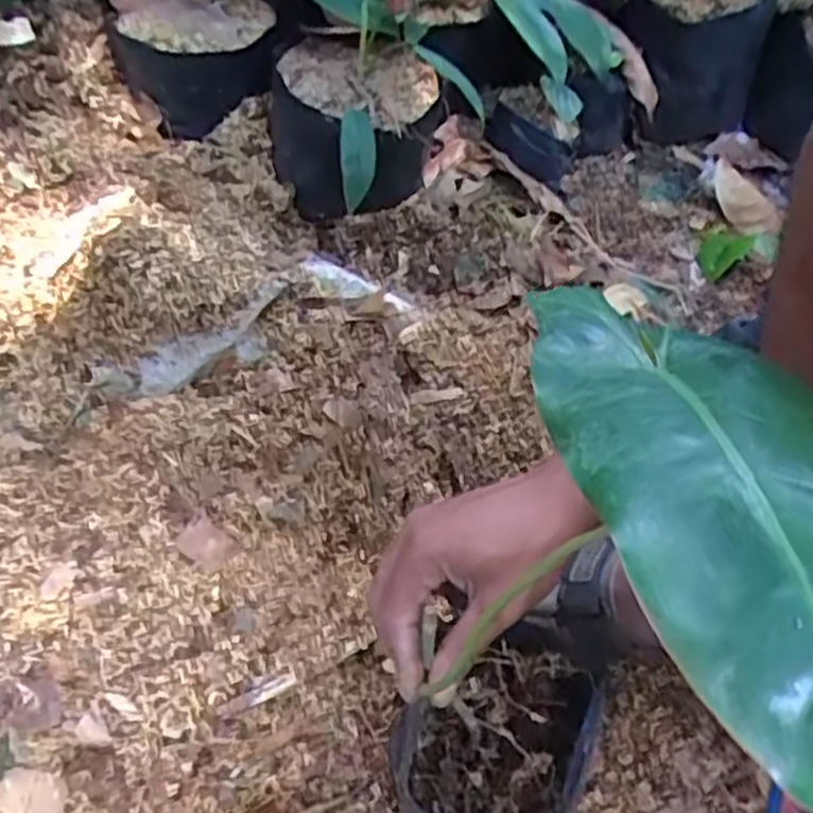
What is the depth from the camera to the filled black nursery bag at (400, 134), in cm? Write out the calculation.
Edge pixels: (328, 37), (328, 220)
Actual span across the view ≈ 17.6 cm
Apparent span = 220 − 37 = 183 px
Focal length ≈ 820 px
Distance = focal length × actual span ÷ apparent span = 820 × 17.6 ÷ 183 = 78.9 cm
